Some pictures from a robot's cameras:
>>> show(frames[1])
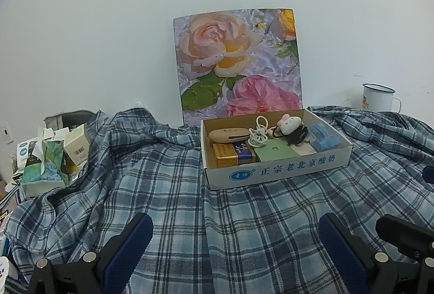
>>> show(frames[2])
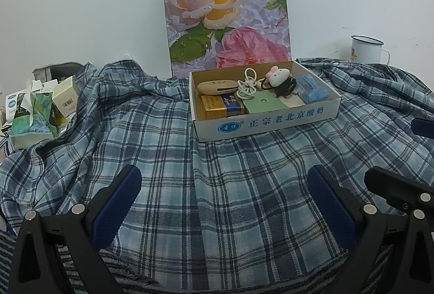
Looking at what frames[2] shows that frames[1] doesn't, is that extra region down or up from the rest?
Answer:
down
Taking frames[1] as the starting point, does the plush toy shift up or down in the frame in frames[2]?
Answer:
up
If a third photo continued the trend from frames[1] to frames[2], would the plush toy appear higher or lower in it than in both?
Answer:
higher
